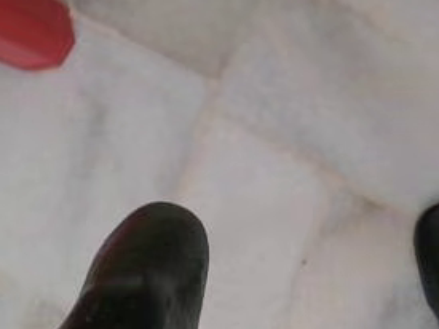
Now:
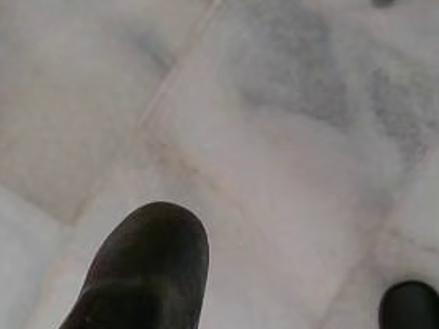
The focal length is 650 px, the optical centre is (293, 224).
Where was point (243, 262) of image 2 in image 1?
[408, 102]
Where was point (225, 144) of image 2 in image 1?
out of view
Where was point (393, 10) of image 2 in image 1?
out of view
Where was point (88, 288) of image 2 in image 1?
on the gripper
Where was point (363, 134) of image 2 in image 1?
out of view
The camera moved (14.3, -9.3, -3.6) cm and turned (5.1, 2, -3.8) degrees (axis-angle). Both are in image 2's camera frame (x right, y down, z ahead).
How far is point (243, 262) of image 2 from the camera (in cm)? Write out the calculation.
Same point in image 1: (408, 102)
Lens distortion: small
Without the rotation = (408, 102) rotated by (-5.1, -2, 3.8) degrees = (389, 169)
Parallax in x = 389 - 243 = 146 px
Pixels from centre = 389 - 293 = 96 px
Depth = (focal length · move right - pixels from centre · move ahead) / parallax = (650 · 14.3 - 96 · (-3.6)) / 146 = (9295 - (-345.6)) / 146 = 9640.6 / 146 = 66.0 cm
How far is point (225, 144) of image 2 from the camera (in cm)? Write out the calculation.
Same point in image 1: out of view, so can't triangulate
Depth ≈ 66.4 cm
